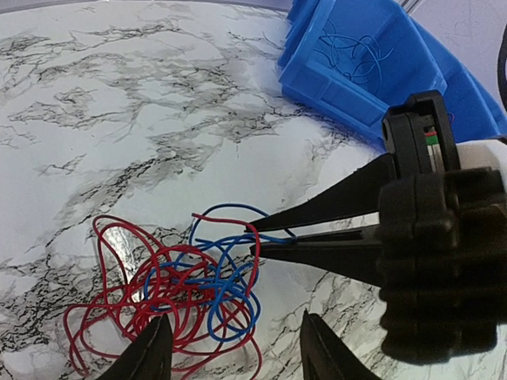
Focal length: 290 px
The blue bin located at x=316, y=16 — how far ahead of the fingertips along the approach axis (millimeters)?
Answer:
~201 mm
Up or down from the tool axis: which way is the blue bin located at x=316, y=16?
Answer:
up
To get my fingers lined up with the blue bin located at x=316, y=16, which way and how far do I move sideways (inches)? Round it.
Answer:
3 in right
